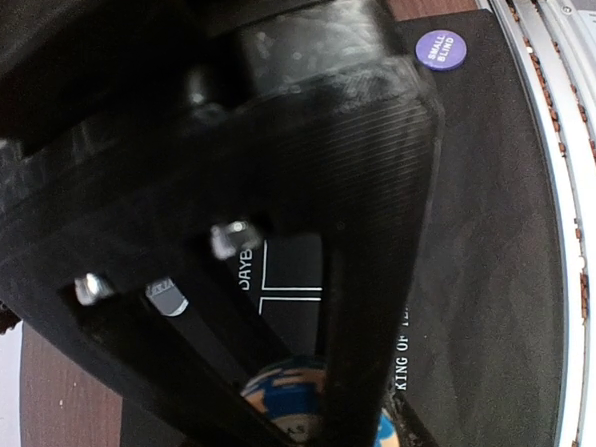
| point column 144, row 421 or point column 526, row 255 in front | Point column 526, row 255 |
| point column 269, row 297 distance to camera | 26.3 centimeters |
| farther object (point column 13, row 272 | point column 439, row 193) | Point column 439, row 193 |
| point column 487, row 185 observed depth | 21.7 centimeters |
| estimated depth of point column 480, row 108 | 23.5 centimeters |
